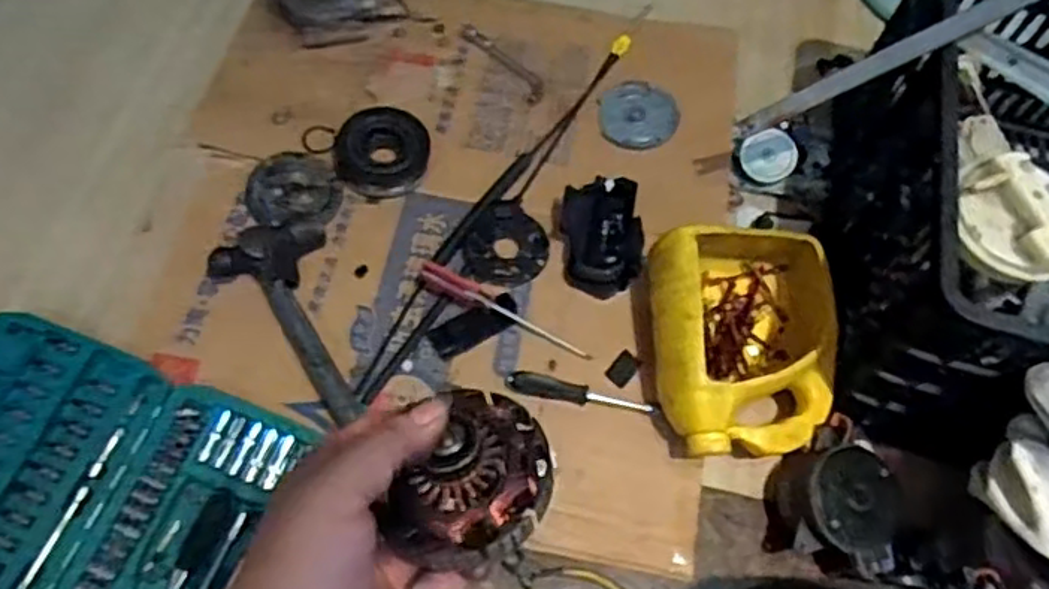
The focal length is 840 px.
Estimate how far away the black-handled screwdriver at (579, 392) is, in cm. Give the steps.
Opposite edges: (504, 378), (657, 409)
Physical size across the view ≈ 16.0 cm
Size in the image = sqrt((657 - 504)^2 + (409 - 378)^2) = 156 px
Depth = focal length * physical size / size in the image = 840 * 16.0 / 156 = 86.2 cm
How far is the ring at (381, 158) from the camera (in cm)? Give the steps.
Opposite edges: (332, 150), (431, 150)
Physical size across the view ≈ 11.6 cm
Size in the image = 431 - 332 = 99 px
Depth = focal length * physical size / size in the image = 840 * 11.6 / 99 = 98.4 cm
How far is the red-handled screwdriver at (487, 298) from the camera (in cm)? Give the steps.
Opposite edges: (417, 278), (591, 357)
Physical size across the view ≈ 20.5 cm
Size in the image = sqrt((591 - 417)^2 + (357 - 278)^2) = 191 px
Depth = focal length * physical size / size in the image = 840 * 20.5 / 191 = 90.2 cm
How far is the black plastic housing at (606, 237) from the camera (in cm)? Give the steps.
Opposite edges: (601, 176), (601, 298)
Physical size across the view ≈ 13.5 cm
Size in the image = 298 - 176 = 122 px
Depth = focal length * physical size / size in the image = 840 * 13.5 / 122 = 93.0 cm
